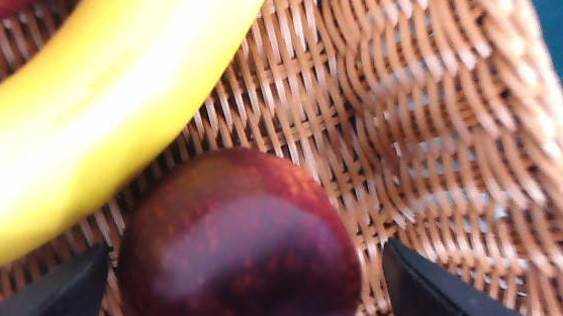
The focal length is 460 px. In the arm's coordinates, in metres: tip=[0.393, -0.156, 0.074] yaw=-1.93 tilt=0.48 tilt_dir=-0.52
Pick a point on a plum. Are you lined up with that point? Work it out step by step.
Plum: pixel (240, 266)
Going straight down, the gripper lands at: (251, 254)
Offset right in the picture ~ -0.004 m
Offset up in the picture ~ 0.000 m
Picture right, in the arm's axes = (cos(yaw), sin(yaw)) = (cos(-1.93), sin(-1.93)) = (-0.352, -0.936)
Picture up, in the arm's axes = (-sin(yaw), cos(yaw)) = (0.936, -0.352)
Move = offset right * picture right + offset up * picture up = -0.004 * (-0.352, -0.936) + 0.000 * (0.936, -0.352) = (0.001, 0.004) m
New position = tip + move = (0.393, -0.156) + (0.001, 0.004) = (0.394, -0.152) m
Length of the move = sqrt(0.001**2 + 0.004**2) = 0.004 m
Lined up (within 0.02 m)? 0.004 < 0.02, so yes
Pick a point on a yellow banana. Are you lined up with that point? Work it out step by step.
Yellow banana: pixel (119, 83)
Going straight down, the gripper lands at: (251, 254)
Offset right in the picture ~ -0.033 m
Offset up in the picture ~ 0.043 m
Picture right, in the arm's axes = (cos(yaw), sin(yaw)) = (cos(-1.93), sin(-1.93)) = (-0.352, -0.936)
Picture up, in the arm's axes = (-sin(yaw), cos(yaw)) = (0.936, -0.352)
Move = offset right * picture right + offset up * picture up = -0.033 * (-0.352, -0.936) + 0.043 * (0.936, -0.352) = (0.052, 0.016) m
New position = tip + move = (0.393, -0.156) + (0.052, 0.016) = (0.445, -0.140) m
Length of the move = sqrt(0.052**2 + 0.016**2) = 0.054 m
Lined up (within 0.02 m)? 0.054 >= 0.02, so no
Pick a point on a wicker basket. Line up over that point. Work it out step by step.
Wicker basket: pixel (401, 103)
Going straight down, the gripper lands at: (251, 254)
Offset right in the picture ~ 0.050 m
Offset up in the picture ~ 0.044 m
Picture right, in the arm's axes = (cos(yaw), sin(yaw)) = (cos(-1.93), sin(-1.93)) = (-0.352, -0.936)
Picture up, in the arm's axes = (-sin(yaw), cos(yaw)) = (0.936, -0.352)
Move = offset right * picture right + offset up * picture up = 0.050 * (-0.352, -0.936) + 0.044 * (0.936, -0.352) = (0.024, -0.062) m
New position = tip + move = (0.393, -0.156) + (0.024, -0.062) = (0.417, -0.218) m
Length of the move = sqrt(0.024**2 + (-0.062)**2) = 0.066 m
Lined up already (within 0.02 m)? 0.066 >= 0.02, so no
